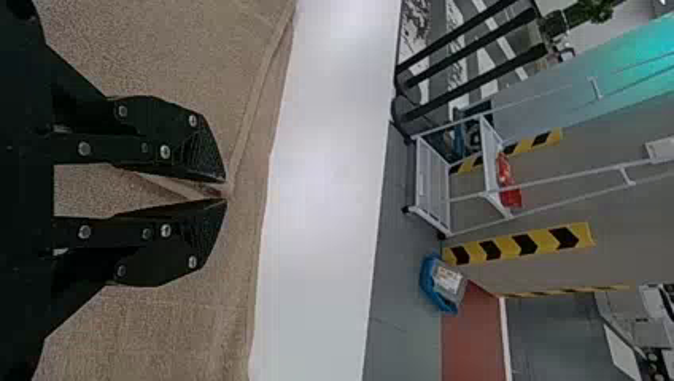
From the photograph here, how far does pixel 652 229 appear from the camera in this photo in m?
1.53

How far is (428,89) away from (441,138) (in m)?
0.42

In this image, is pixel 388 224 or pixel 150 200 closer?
pixel 150 200

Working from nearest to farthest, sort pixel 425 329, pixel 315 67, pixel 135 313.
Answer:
1. pixel 135 313
2. pixel 315 67
3. pixel 425 329

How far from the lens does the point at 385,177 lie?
2007 millimetres

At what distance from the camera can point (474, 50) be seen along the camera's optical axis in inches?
86.76

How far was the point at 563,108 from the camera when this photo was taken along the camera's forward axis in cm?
207.8

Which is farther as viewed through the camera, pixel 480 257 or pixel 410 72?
pixel 410 72

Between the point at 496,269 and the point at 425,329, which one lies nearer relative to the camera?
the point at 425,329

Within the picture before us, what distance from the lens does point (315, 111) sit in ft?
1.38

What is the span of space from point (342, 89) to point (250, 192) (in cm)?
22.7

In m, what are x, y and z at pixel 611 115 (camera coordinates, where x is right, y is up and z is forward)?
(1.467, 0.404, 1.864)

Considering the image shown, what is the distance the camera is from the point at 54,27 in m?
0.24

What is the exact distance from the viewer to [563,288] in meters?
2.26

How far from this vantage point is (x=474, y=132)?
253.6 cm

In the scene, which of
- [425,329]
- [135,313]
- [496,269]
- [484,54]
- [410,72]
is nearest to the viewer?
[135,313]

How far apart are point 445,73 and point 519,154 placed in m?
1.21

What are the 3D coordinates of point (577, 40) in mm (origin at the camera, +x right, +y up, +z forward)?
(5500, 3473, 7976)

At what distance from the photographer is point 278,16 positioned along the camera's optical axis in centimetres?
40.7

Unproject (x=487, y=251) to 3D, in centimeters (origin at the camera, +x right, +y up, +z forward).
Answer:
(86.1, -37.2, 204.1)

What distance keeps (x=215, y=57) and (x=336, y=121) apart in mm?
166

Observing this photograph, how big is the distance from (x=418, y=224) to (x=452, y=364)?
0.81 meters

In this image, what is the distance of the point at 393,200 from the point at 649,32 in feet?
5.68
